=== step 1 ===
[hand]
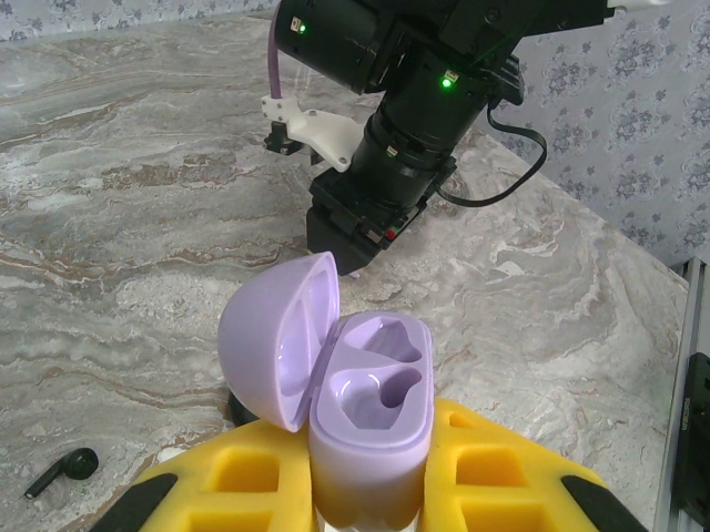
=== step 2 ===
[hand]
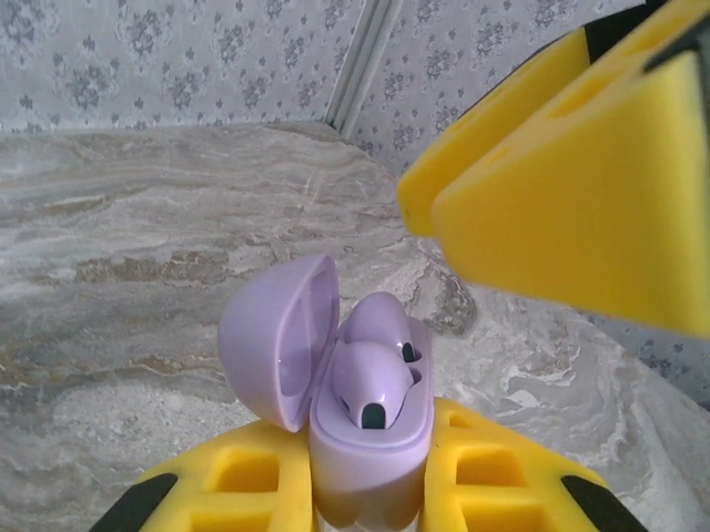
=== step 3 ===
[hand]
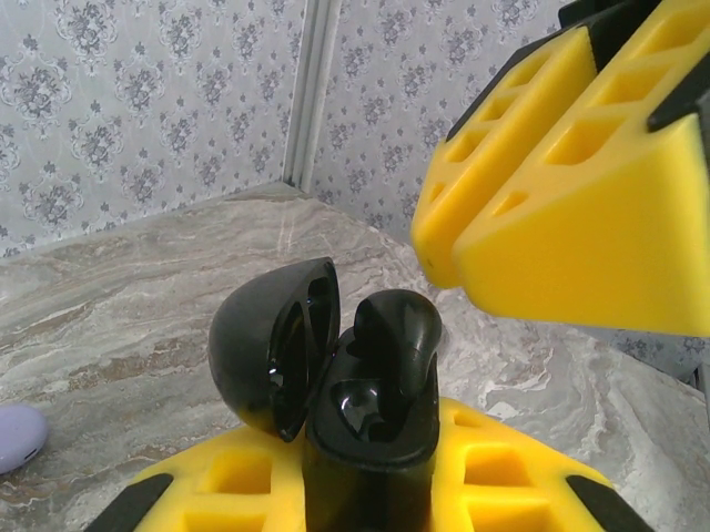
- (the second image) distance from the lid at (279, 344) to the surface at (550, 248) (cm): 4.2
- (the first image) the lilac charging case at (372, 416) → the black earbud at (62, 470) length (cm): 23.6
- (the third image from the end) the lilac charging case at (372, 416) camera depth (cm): 7.6
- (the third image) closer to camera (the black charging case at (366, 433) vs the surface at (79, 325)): black charging case at (366, 433)
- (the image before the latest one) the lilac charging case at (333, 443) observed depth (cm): 6.4
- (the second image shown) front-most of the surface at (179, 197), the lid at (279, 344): lid at (279, 344)
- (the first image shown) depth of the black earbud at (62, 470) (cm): 22.8
